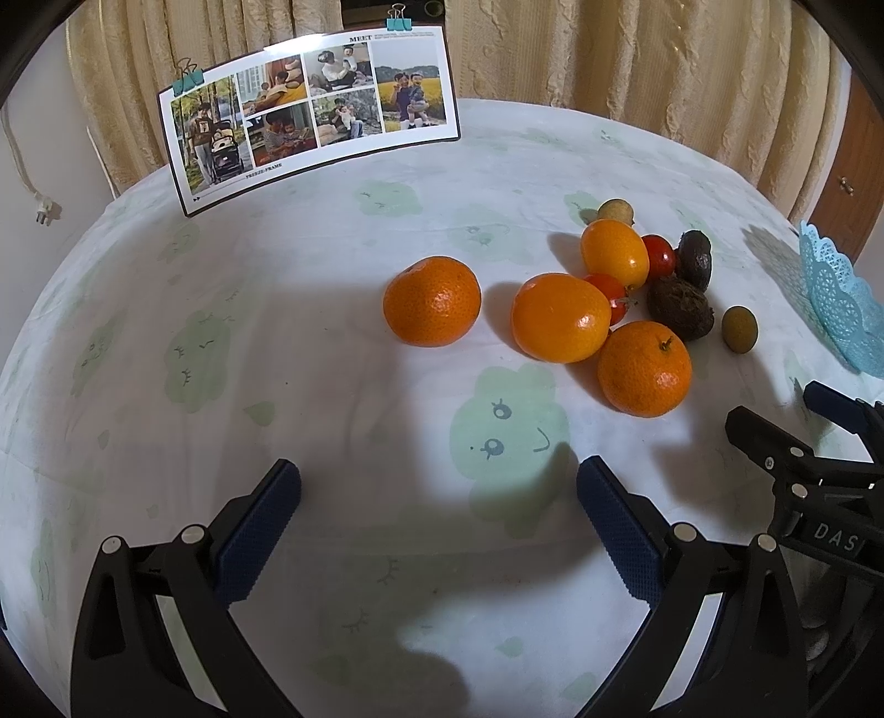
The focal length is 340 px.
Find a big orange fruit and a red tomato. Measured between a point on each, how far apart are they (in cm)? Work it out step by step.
Big orange fruit: at (431, 302), depth ≈ 12.1 cm
Red tomato: at (661, 255), depth ≈ 15.5 cm
Gap in the image plane ≈ 13.5 cm
Depth gap = 15.5 − 12.1 = 3.4 cm
Total distance = √(gap in the image plane² + depth gap²) = √(13.5² + 3.4²) = 13.9 cm
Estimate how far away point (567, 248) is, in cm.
18.8
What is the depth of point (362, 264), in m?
0.178
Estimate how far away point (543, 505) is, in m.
0.106
